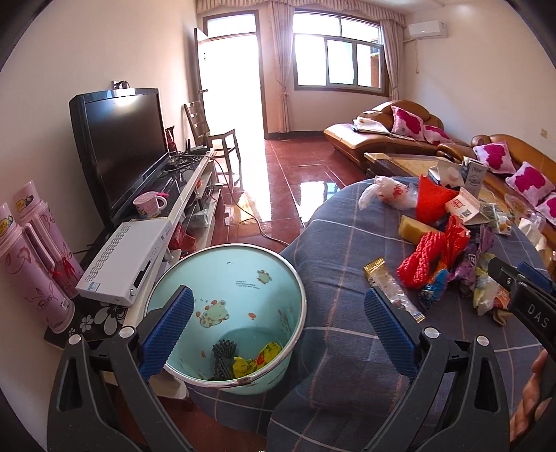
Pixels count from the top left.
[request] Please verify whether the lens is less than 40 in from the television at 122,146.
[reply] Yes
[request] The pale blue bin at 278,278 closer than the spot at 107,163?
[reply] Yes
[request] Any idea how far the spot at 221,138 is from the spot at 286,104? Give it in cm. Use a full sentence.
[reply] The straight-line distance between the spot at 221,138 and the spot at 286,104 is 160.2 cm.
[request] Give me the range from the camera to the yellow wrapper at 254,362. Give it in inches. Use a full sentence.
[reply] The camera sees the yellow wrapper at 254,362 at a depth of 13.7 in.
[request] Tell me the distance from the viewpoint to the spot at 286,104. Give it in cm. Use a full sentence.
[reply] From the viewpoint of this photo, the spot at 286,104 is 306.0 cm away.
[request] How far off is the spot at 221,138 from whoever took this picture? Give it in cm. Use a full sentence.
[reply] The camera sees the spot at 221,138 at a depth of 208.8 cm.
